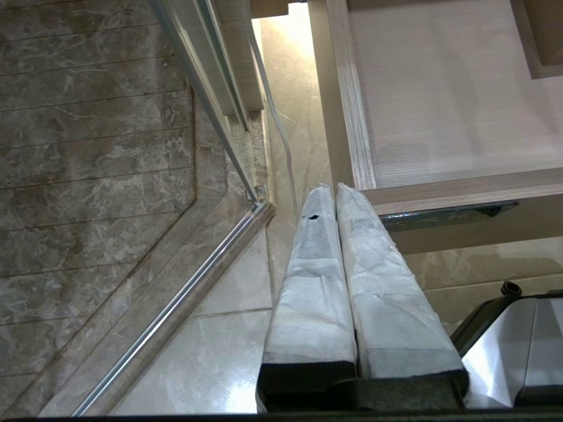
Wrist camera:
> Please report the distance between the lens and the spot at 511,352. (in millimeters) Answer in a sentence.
From the lens, the spot at 511,352 is about 377 millimeters away.
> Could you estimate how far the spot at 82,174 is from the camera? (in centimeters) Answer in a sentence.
Looking through the camera, the spot at 82,174 is about 70.3 centimeters away.
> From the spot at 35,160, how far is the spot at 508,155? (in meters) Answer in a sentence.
The 3D distance between the spot at 35,160 and the spot at 508,155 comes to 0.772 meters.
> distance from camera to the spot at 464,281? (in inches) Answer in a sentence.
The spot at 464,281 is at a depth of 24.7 inches.
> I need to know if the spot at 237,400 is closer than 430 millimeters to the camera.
no
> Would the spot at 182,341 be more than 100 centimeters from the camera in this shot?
no
